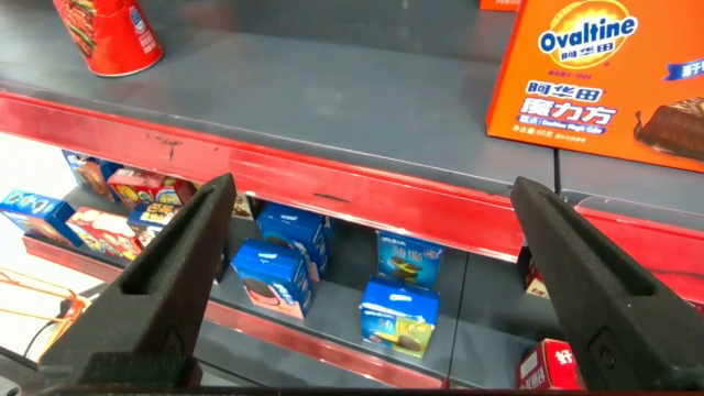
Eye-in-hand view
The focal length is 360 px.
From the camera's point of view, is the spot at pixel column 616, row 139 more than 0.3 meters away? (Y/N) N
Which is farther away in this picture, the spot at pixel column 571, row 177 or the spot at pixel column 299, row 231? The spot at pixel column 299, row 231
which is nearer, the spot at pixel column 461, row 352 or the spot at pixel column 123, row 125 The spot at pixel column 123, row 125
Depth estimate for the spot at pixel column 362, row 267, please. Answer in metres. 0.634 meters
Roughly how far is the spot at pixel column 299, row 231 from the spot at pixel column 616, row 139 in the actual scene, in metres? 0.410 meters
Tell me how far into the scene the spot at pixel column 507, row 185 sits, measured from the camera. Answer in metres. 0.218 meters
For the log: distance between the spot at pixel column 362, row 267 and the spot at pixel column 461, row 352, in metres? 0.204 meters
